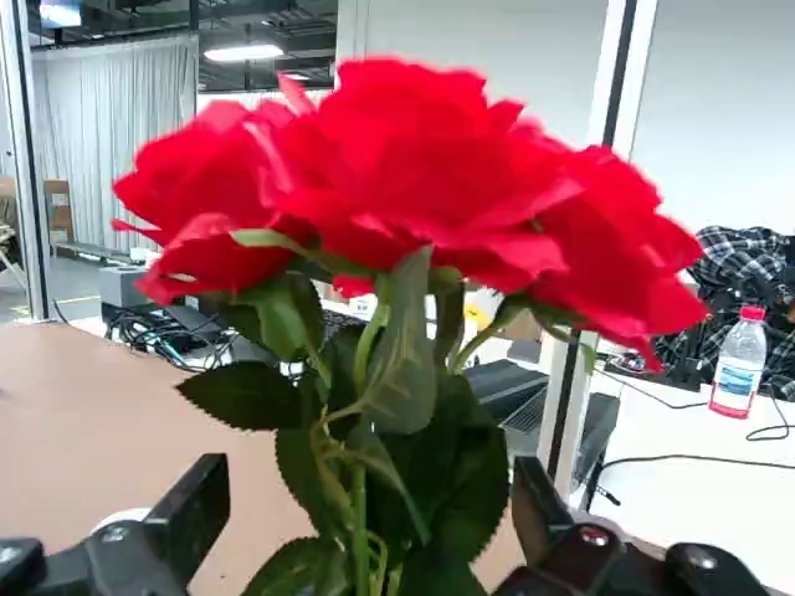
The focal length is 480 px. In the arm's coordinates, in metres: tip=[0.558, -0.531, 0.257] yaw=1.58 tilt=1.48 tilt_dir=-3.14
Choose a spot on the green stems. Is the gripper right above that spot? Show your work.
Green stems: pixel (360, 512)
Going straight down, the gripper lands: below the picture
Gap right in the picture ≈ -0.002 m
Gap up in the picture ≈ -0.023 m, after correcting for the viewing angle (in raw pixels, the point is above the landing spot)
Picture right, in the arm's axes = (cos(yaw), sin(yaw)) = (cos(1.58), sin(1.58)) = (-0.009, 1.000)
Picture up, in the arm's axes = (-sin(yaw), cos(yaw)) = (-1.000, -0.009)
Move = gap right * picture right + gap up * picture up = -0.002 * (-0.009, 1.000) + (-0.023) * (-1.000, -0.009) = (0.023, -0.002) m
Goal = tip + move = (0.558, -0.531) + (0.023, -0.002) = (0.581, -0.533) m
Distance to move = sqrt(0.023^2 + (-0.002)^2) = 0.023 m
Lined up (within 0.02 m)? 0.023 >= 0.02, so no
